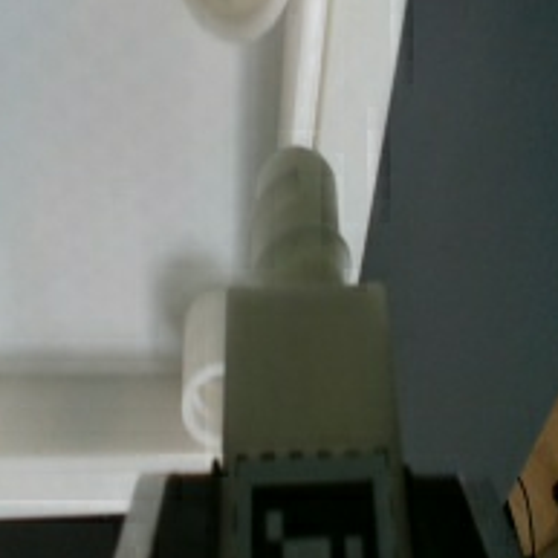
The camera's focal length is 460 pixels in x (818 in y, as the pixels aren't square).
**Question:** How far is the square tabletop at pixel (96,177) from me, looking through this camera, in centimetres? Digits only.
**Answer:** 17.2

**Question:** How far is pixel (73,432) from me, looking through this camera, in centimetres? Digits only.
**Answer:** 20.0

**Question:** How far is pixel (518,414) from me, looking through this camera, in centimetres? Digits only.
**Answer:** 27.3

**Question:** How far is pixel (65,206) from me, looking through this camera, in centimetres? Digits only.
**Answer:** 17.5

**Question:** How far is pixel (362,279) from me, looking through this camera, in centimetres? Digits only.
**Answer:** 21.5

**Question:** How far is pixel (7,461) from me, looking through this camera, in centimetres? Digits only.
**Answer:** 19.5

